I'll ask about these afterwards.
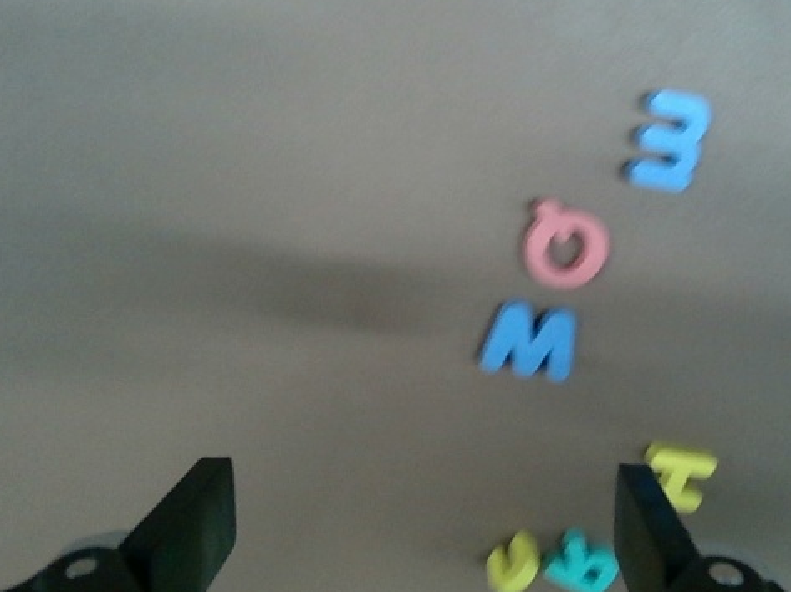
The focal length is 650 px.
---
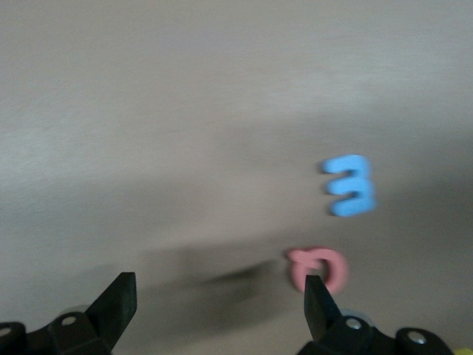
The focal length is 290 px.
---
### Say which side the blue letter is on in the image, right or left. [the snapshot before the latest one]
right

